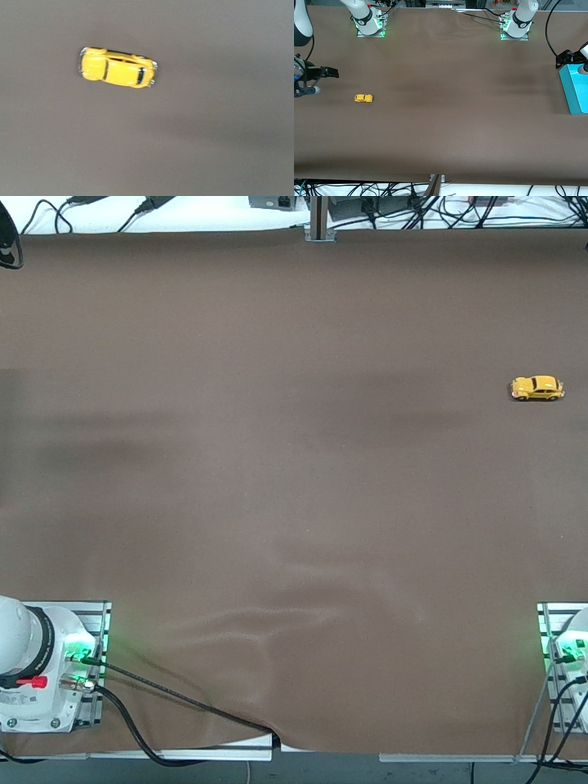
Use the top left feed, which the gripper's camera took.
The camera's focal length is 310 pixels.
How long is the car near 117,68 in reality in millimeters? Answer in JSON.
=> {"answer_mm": 111}
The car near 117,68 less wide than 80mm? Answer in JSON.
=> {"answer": true}
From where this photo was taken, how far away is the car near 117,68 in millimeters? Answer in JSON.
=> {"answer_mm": 427}
